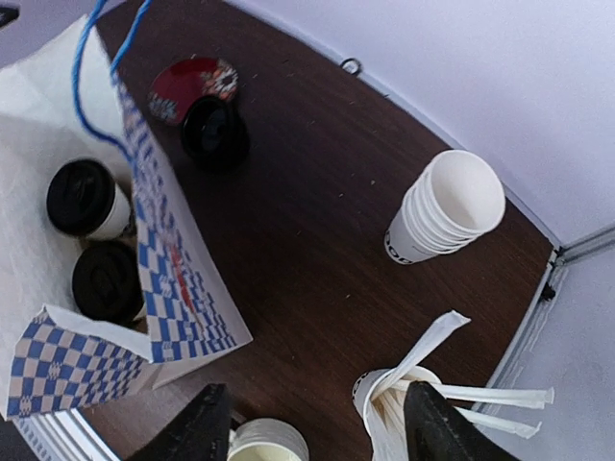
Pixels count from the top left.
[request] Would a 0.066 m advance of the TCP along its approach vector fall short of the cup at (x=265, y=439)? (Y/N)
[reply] Y
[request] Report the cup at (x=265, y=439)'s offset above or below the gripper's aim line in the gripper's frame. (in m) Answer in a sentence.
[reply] In gripper coordinates, the vertical correction needed to align with the cup at (x=265, y=439) is 0.222 m down.
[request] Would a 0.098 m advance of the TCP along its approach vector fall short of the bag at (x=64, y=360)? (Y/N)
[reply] N
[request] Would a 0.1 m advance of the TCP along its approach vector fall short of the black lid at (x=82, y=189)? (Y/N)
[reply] Y
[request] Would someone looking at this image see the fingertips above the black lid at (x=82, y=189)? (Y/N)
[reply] N.
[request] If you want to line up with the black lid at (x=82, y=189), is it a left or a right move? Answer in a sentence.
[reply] To bring the tool in line with the black lid at (x=82, y=189), nudge it left.
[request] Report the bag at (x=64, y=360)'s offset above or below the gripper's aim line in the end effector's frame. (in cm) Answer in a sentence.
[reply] The up/down offset of the bag at (x=64, y=360) from the tool axis, in the tool frame, is 5.3 cm down.
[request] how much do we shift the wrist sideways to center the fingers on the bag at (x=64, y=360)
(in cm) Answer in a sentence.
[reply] The lateral offset of the bag at (x=64, y=360) from the gripper fingertips is 16.0 cm to the left.
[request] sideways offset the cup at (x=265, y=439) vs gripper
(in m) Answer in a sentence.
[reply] The left-right offset of the cup at (x=265, y=439) with respect to the end effector is 0.049 m to the left.
